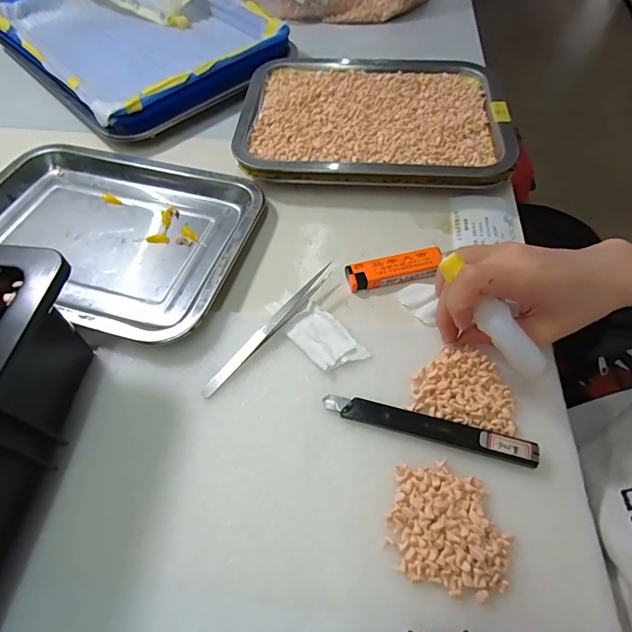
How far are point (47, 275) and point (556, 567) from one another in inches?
12.99

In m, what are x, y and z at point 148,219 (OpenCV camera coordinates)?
(-0.153, -0.088, 0.371)

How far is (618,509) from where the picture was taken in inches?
10.00

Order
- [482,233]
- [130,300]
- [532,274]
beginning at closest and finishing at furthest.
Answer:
[532,274], [130,300], [482,233]

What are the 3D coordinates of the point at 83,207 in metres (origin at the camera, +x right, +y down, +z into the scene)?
(-0.222, -0.104, 0.388)

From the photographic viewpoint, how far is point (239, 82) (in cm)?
45.7

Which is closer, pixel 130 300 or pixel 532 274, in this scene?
pixel 532 274

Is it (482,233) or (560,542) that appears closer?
(560,542)

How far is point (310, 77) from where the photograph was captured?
447 millimetres

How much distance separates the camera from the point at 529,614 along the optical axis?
0.211 m

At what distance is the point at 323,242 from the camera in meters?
0.364

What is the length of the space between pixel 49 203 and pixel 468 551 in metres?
0.446

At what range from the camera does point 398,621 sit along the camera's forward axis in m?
0.211

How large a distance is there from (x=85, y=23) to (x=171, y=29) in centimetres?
11.2

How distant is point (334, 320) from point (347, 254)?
0.249 feet

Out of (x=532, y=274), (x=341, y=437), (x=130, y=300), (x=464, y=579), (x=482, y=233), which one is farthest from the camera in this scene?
(x=482, y=233)

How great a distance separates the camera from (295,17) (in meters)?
0.560

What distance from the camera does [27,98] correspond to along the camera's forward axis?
1.641ft

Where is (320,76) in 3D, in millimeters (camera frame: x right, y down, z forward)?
(4, -262, 446)

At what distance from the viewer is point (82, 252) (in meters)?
0.358

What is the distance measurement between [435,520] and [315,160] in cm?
30.5

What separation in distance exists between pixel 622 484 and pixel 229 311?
0.983 ft
